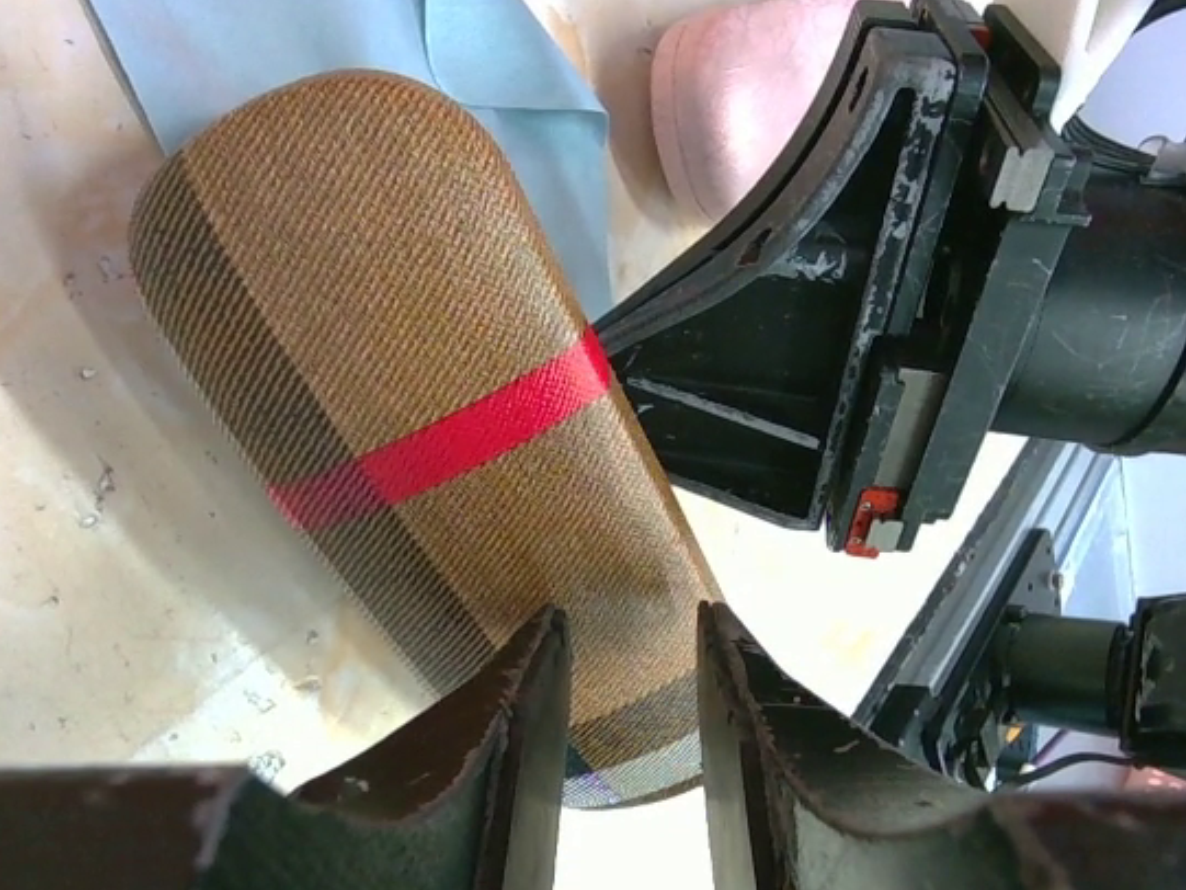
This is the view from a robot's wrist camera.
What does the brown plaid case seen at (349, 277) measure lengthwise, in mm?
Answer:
Measured along its longest side, the brown plaid case seen at (349, 277) is about 132 millimetres.
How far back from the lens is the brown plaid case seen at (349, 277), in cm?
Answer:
The distance from the camera to the brown plaid case seen at (349, 277) is 11.9 centimetres.
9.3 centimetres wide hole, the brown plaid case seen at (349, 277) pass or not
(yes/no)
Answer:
yes
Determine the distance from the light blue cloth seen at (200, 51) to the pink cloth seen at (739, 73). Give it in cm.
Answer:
As the crow flies, the light blue cloth seen at (200, 51) to the pink cloth seen at (739, 73) is 13.9 centimetres.
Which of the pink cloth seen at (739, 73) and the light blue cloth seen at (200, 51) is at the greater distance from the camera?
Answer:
When the pink cloth seen at (739, 73) and the light blue cloth seen at (200, 51) are compared by camera distance, the farther is the pink cloth.
